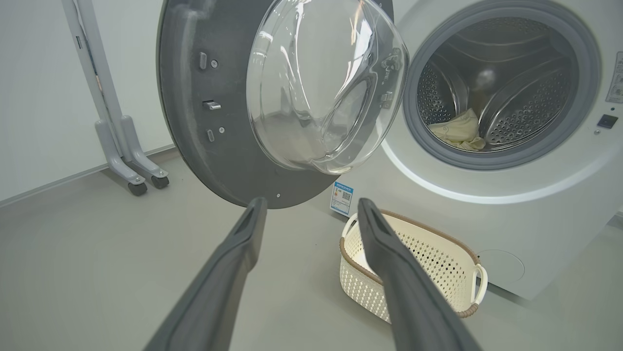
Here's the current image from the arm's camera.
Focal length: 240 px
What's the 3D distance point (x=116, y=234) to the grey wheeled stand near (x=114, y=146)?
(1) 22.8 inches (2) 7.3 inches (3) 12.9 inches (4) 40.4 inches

(3) 12.9 inches

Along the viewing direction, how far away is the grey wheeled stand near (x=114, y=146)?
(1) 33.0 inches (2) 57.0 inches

(1) 33.0 inches

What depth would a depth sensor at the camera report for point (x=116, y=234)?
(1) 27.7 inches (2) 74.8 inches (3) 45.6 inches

(1) 27.7 inches

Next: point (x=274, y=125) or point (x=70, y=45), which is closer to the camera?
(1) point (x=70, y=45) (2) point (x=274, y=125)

(2) point (x=274, y=125)

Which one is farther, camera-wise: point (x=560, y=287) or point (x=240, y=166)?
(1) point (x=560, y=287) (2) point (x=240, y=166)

(1) point (x=560, y=287)

